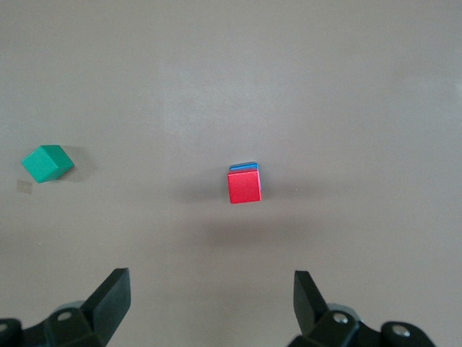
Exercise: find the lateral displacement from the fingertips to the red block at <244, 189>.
0.032 m to the right to line up with the red block at <244, 189>.
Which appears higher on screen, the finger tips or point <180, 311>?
The finger tips are higher in the image.
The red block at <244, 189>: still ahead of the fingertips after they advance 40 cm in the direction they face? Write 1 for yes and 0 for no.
0
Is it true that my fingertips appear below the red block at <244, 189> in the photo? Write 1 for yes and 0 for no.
1.
